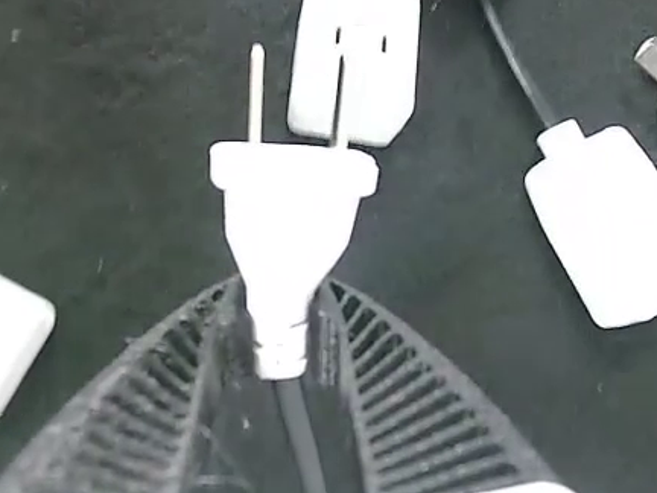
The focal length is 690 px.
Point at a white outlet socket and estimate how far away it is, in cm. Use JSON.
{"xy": [353, 35], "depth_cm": 17.4}
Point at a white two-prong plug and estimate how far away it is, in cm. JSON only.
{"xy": [291, 212], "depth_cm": 11.2}
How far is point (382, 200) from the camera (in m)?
0.189
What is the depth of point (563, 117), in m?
0.205
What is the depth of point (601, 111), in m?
0.208
